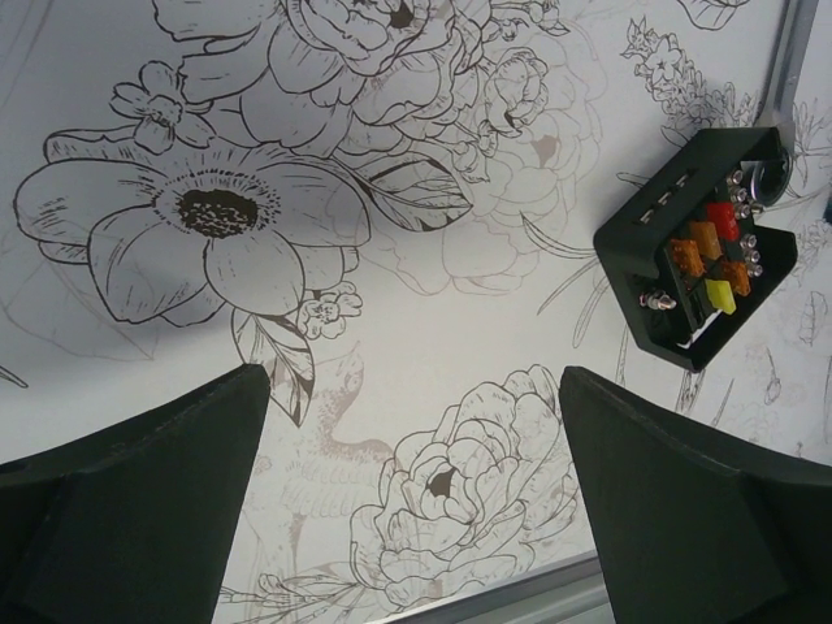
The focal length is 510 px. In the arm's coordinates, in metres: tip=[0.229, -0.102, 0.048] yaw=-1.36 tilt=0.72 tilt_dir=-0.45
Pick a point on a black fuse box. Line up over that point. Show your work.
Black fuse box: pixel (685, 256)
Spot straight below the gripper: (341, 327)
Error right in the picture ≈ 0.149 m
Error up in the picture ≈ 0.017 m
Picture right, in the arm's axes = (cos(yaw), sin(yaw)) = (cos(-1.36), sin(-1.36)) = (0.209, -0.978)
Picture up, in the arm's axes = (-sin(yaw), cos(yaw)) = (0.978, 0.209)
Move = error right × picture right + error up × picture up = 0.149 × (0.209, -0.978) + 0.017 × (0.978, 0.209) = (0.048, -0.142) m
New position = tip + move = (0.229, -0.102) + (0.048, -0.142) = (0.277, -0.244) m
Distance to move = √(0.048² + (-0.142)²) = 0.150 m
Already lined up (within 0.02 m)? 0.150 ≥ 0.02, so no
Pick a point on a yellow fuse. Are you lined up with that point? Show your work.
Yellow fuse: pixel (720, 295)
Spot straight below the gripper: (341, 327)
Error right in the picture ≈ 0.180 m
Error up in the picture ≈ -0.005 m, after correcting for the viewing angle (in raw pixels, the point is above the landing spot)
Picture right, in the arm's axes = (cos(yaw), sin(yaw)) = (cos(-1.36), sin(-1.36)) = (0.209, -0.978)
Picture up, in the arm's axes = (-sin(yaw), cos(yaw)) = (0.978, 0.209)
Move = error right × picture right + error up × picture up = 0.180 × (0.209, -0.978) + (-0.005) × (0.978, 0.209) = (0.033, -0.177) m
New position = tip + move = (0.229, -0.102) + (0.033, -0.177) = (0.262, -0.279) m
Distance to move = √(0.033² + (-0.177)²) = 0.180 m
Lined up (within 0.02 m)? 0.180 ≥ 0.02, so no
